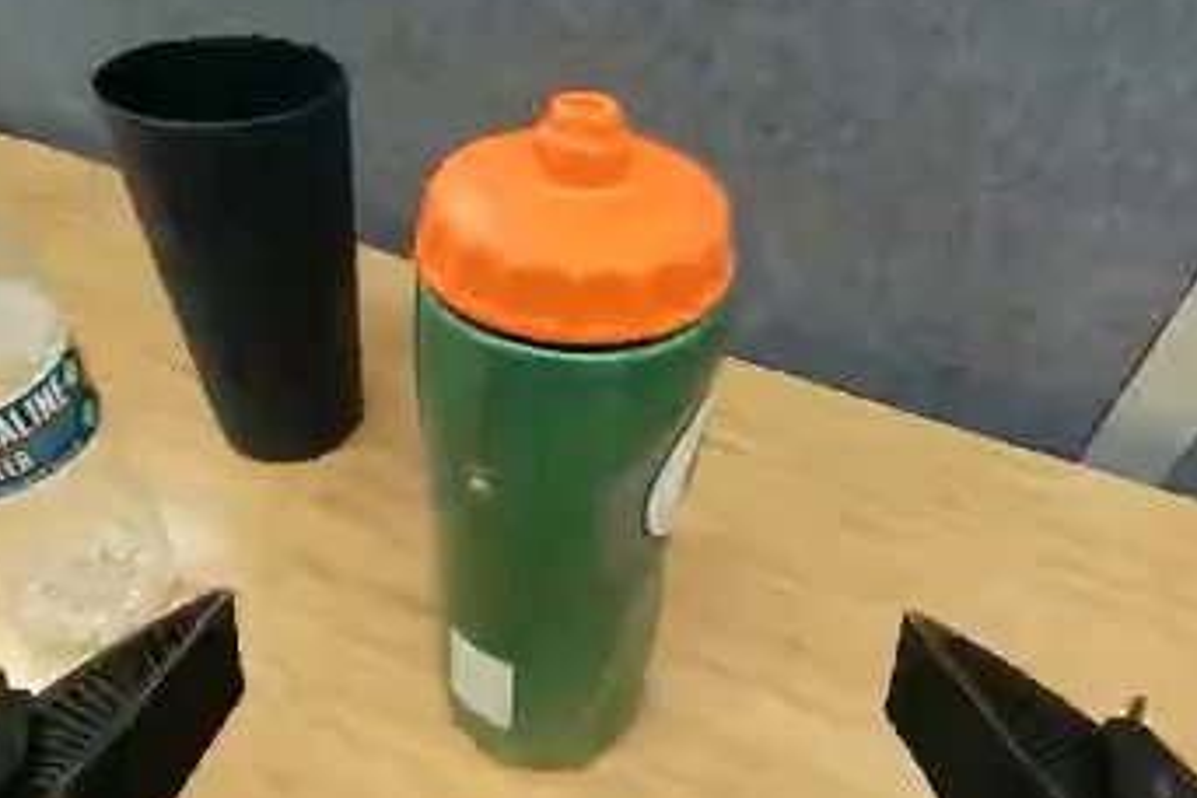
Teleop here, how wide is the black cup so I can set the jaws, in centimeters? Just the number.
7.5
What's the span of the black cup along its longest direction, in centimeters? Just the number.
17.4
Can you tell how far the green bottle is from the camera, in centimeters? Just the number.
19.3
How much distance lies between the black cup and the green bottle, point to point, in centimeters? Just the number.
18.7
What's the distance to the black cup from the camera position, in centimeters? Just the number.
30.5
